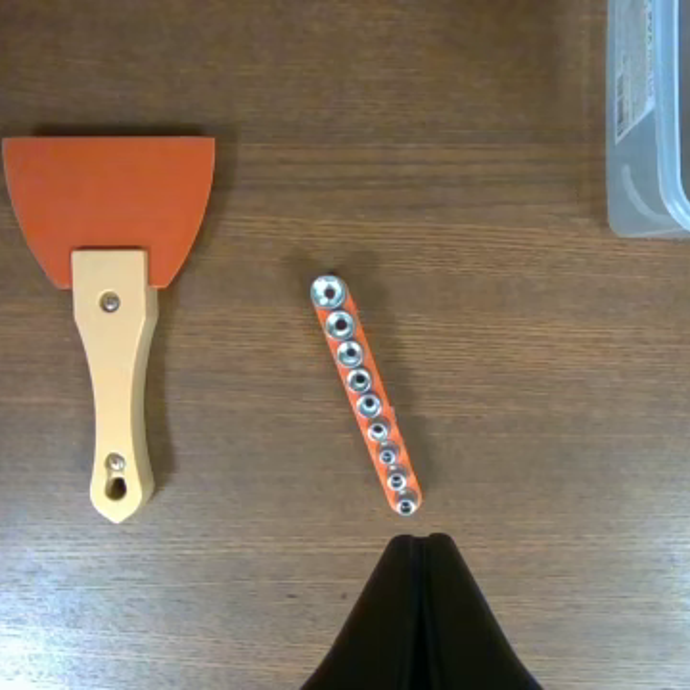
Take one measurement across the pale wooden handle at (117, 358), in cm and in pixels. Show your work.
Actual size: about 12.6 cm
Opposite edges: (112, 250), (126, 516)
Size in the image = sqrt((126 - 112)^2 + (516 - 250)^2) = 266 px
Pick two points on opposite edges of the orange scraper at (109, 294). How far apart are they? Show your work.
Actual size: about 17.9 cm
Opposite edges: (109, 138), (109, 518)
Size in the image = 518 - 138 = 380 px
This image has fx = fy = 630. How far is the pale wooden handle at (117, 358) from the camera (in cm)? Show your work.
Distance from the camera = focal length * actual size / size in the image = 630 * 12.6 / 266 = 29.8 cm
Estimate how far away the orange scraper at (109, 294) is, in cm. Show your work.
Distance from the camera = focal length * actual size / size in the image = 630 * 17.9 / 380 = 29.7 cm
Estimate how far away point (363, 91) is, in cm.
30.4
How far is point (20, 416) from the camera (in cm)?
30.6
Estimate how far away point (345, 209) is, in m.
0.31
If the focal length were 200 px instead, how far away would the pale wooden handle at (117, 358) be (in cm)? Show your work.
Distance from the camera = focal length * actual size / size in the image = 200 * 12.6 / 266 = 9.5 cm
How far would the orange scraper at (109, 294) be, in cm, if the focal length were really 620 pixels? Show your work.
Distance from the camera = focal length * actual size / size in the image = 620 * 17.9 / 380 = 29.2 cm
